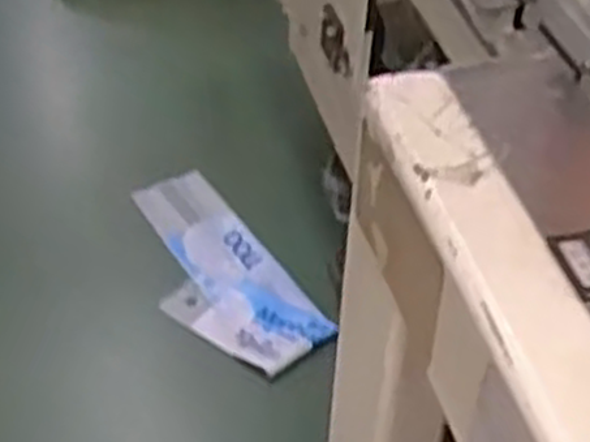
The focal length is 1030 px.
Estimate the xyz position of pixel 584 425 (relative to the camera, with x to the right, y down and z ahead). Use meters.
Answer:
(0.095, 0.068, 0.344)

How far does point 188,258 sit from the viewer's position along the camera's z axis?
64.31 inches

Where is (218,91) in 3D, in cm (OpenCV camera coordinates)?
(-14.3, -23.8, 191.7)

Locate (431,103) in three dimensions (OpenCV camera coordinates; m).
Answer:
(0.061, -0.052, 0.468)

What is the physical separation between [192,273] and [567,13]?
828mm

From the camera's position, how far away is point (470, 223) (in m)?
0.412

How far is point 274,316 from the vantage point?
5.047ft

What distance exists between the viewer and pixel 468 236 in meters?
0.406

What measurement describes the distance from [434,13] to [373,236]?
2.018 ft

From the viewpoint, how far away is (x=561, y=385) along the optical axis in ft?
1.172

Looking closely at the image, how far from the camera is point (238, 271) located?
5.231 feet

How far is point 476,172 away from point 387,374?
134mm

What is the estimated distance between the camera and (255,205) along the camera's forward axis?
2026 mm

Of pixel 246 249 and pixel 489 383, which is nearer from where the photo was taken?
pixel 489 383

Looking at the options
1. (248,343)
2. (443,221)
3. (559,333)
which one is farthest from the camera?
(248,343)

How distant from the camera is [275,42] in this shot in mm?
2466

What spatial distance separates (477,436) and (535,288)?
0.062 meters

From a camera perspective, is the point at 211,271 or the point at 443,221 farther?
the point at 211,271

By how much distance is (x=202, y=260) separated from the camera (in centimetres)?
162.5

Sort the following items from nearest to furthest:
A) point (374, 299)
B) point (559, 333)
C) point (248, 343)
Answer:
point (559, 333)
point (374, 299)
point (248, 343)

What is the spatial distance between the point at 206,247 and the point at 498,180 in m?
1.246

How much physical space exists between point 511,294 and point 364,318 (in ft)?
0.528

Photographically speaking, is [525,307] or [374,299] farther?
[374,299]
